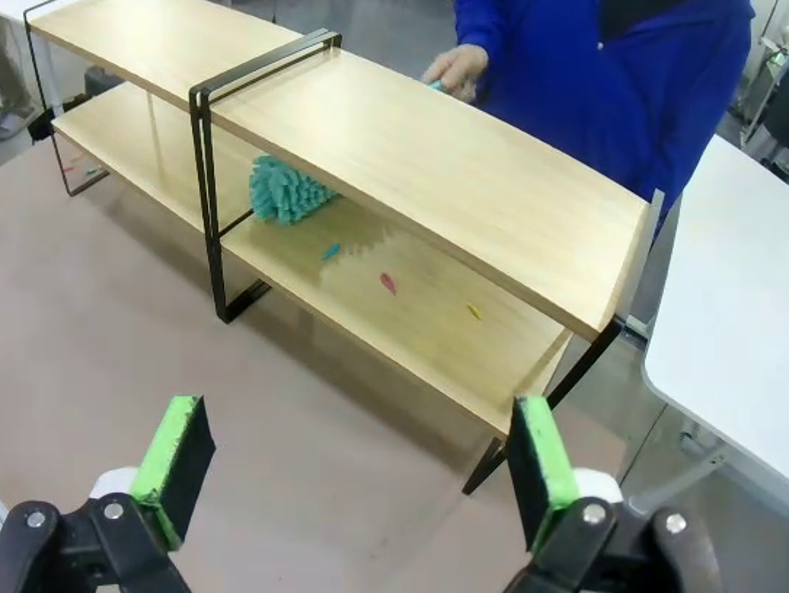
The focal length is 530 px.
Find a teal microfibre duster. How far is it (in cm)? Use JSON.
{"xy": [286, 194], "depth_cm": 60.1}
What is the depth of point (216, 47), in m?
0.561
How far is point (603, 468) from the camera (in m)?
0.622
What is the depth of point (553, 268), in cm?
38.2
